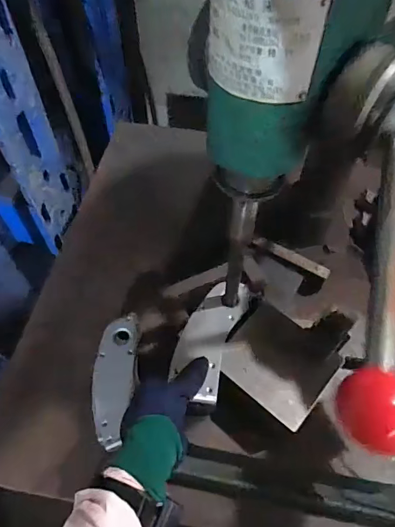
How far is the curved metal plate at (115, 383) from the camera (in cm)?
58.3
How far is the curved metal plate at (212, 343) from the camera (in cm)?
52.0
